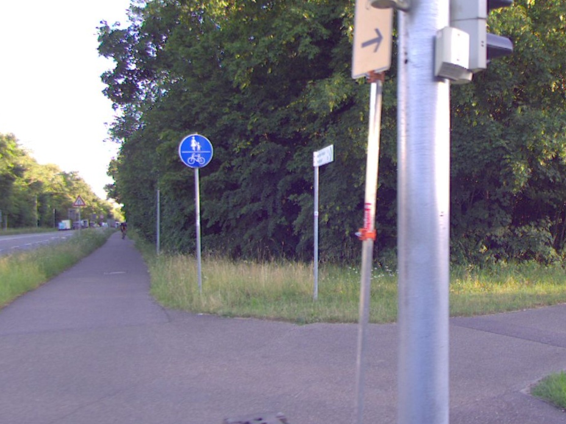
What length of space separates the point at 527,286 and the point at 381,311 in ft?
14.4

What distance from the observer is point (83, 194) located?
4249 cm

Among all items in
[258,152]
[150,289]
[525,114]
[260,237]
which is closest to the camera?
[150,289]

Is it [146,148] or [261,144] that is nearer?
[261,144]

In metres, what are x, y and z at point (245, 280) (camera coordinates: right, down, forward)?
(-0.66, 1.20, 11.11)

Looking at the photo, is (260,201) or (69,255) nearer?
(260,201)

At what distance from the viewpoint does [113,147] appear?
36.1 metres

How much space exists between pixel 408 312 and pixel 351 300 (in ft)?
3.77

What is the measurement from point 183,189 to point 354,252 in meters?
7.13

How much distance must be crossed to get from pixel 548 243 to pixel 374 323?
8.61 meters

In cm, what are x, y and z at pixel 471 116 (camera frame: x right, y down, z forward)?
(460, -226, 1439)

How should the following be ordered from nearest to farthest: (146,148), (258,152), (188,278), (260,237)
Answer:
(188,278), (260,237), (258,152), (146,148)

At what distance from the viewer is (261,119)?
1818 centimetres

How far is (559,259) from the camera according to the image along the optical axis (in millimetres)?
15087

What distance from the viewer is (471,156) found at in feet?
46.1

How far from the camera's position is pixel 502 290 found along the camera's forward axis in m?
11.6

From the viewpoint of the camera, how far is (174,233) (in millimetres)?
24288

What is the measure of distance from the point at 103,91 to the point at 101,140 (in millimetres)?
8423

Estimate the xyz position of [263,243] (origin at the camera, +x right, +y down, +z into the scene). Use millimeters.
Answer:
(-550, 915, 18385)

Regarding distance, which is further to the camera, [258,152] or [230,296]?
[258,152]

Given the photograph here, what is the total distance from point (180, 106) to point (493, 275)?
471 inches

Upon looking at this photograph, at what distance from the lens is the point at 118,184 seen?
42.9m

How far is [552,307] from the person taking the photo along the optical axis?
1009 centimetres
